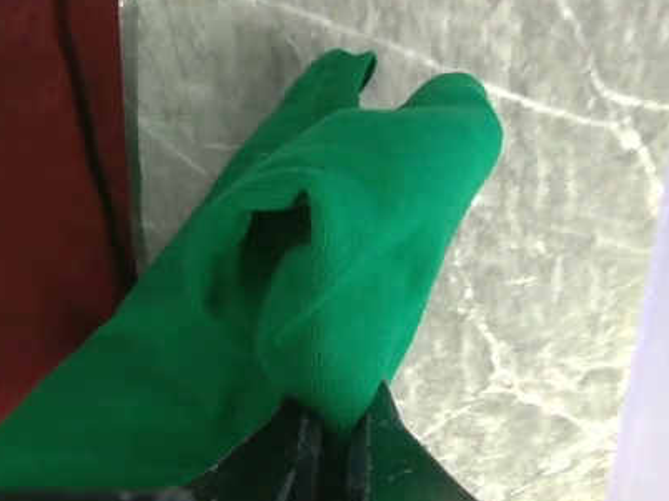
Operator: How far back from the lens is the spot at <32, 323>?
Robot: Around 298mm
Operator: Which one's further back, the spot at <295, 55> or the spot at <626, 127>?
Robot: The spot at <626, 127>
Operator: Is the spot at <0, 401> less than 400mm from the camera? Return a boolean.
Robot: True
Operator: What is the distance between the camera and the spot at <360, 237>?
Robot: Around 139mm
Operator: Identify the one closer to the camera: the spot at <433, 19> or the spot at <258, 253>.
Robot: The spot at <258, 253>
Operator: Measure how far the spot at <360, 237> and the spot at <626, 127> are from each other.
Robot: Around 401mm
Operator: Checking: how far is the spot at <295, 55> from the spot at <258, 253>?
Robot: Around 229mm
